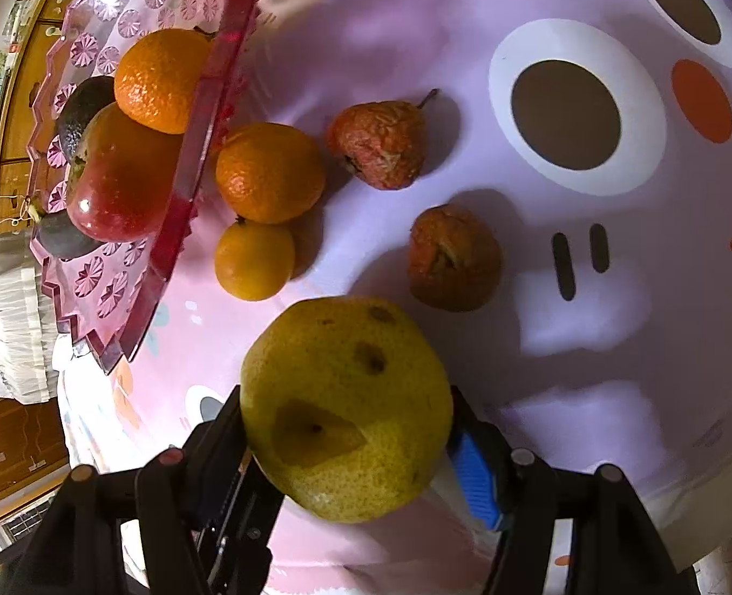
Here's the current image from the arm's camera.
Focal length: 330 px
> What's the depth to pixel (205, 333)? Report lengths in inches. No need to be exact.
I'd estimate 7 in.
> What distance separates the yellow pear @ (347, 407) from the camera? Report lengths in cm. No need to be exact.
About 8 cm.
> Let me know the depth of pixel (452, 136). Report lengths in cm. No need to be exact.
Roughly 10 cm.
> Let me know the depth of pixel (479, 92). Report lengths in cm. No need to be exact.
9 cm.
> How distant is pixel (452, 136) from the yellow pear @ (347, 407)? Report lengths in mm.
Looks like 92 mm.
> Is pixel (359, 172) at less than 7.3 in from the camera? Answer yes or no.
yes
